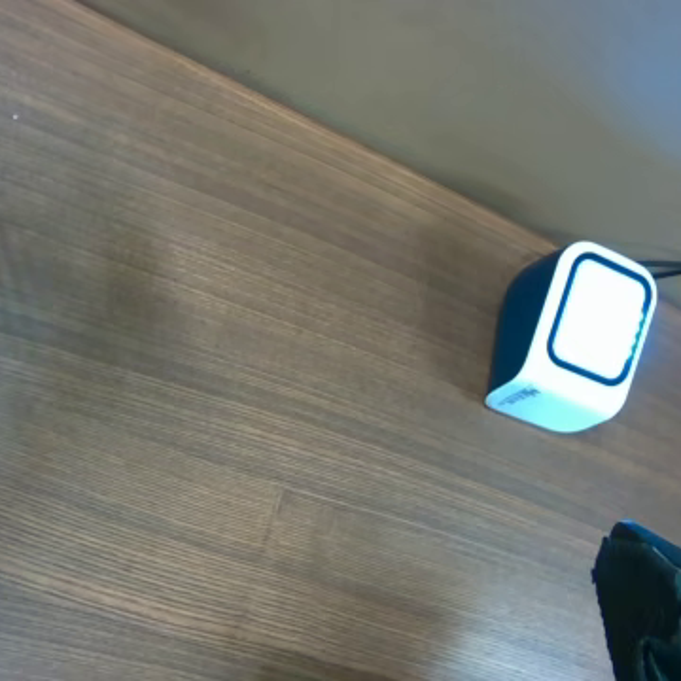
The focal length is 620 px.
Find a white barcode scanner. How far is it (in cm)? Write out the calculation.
Location: (579, 309)
Endpoints: (540, 426), (599, 247)
Size in pixels = √((599 - 540)² + (426 - 247)²) = 188 px
Real size ≈ 14.0 cm
Depth = focal length × real size / size in pixels = 620 × 14.0 / 188 = 46.2 cm
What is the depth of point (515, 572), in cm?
44.1
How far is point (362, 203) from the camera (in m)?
0.49
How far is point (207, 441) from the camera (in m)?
0.39
